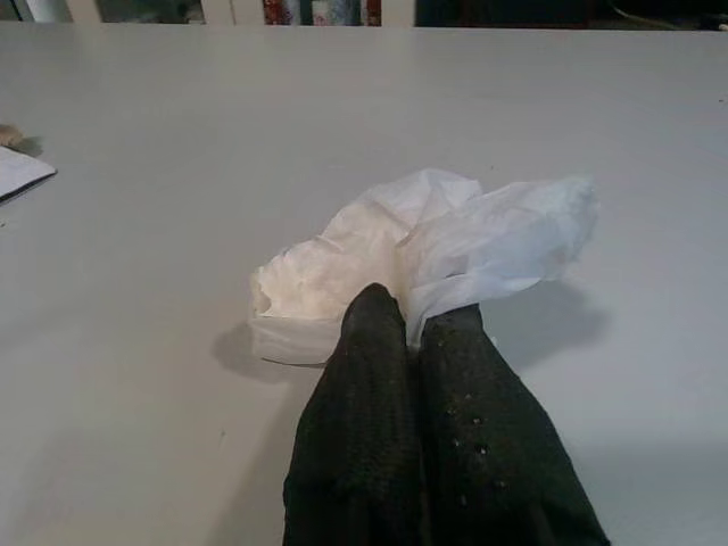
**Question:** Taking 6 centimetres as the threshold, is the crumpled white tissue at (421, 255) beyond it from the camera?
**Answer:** Yes

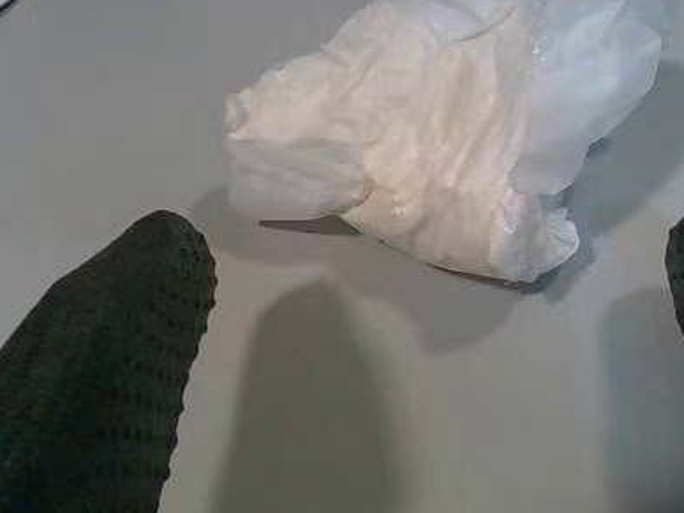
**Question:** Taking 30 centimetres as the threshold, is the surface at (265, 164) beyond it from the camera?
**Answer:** No

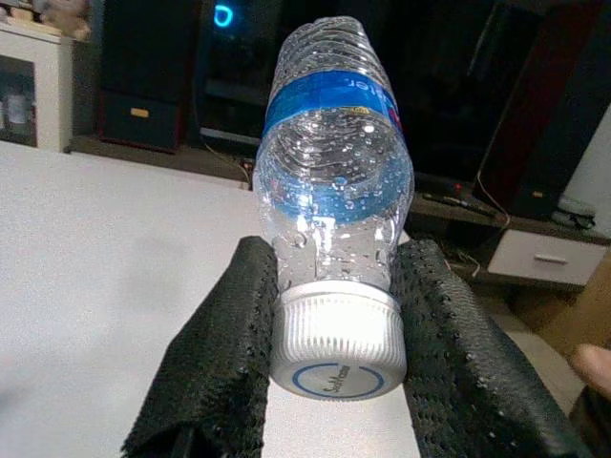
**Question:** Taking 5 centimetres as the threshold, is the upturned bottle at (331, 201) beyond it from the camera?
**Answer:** Yes

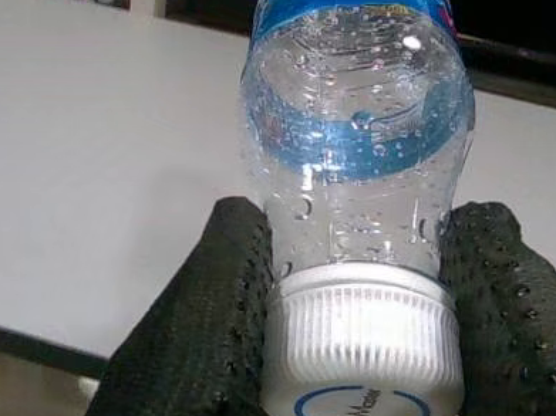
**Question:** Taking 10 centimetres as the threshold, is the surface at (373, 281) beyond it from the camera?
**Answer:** No

